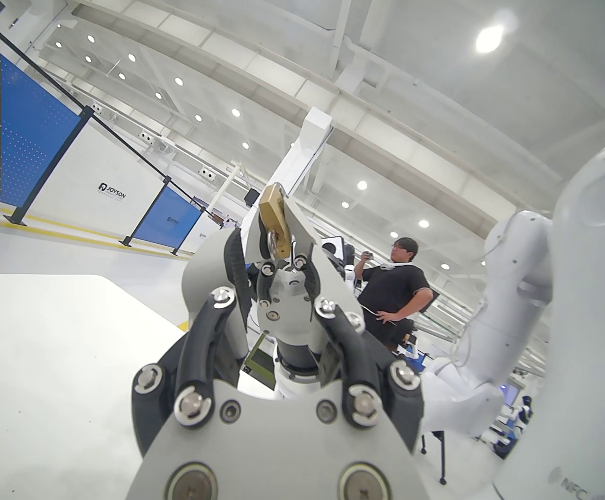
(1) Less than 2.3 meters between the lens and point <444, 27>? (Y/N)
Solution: N
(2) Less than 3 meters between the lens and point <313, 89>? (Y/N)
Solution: N
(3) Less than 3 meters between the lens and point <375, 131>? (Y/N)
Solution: N
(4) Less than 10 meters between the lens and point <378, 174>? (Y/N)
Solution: Y
